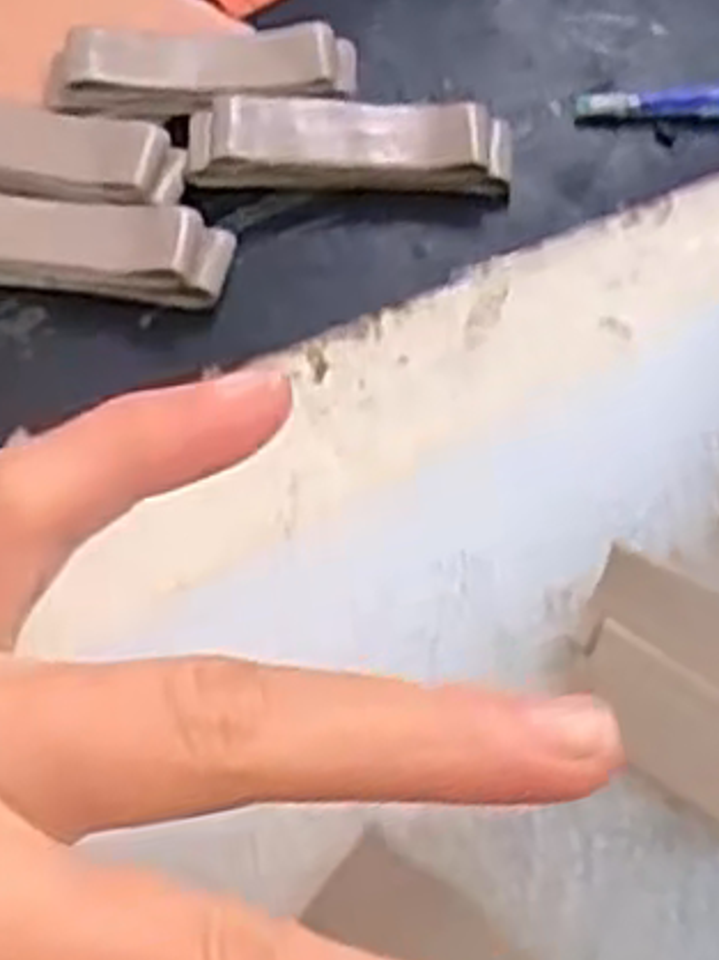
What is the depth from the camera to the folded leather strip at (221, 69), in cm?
32.6
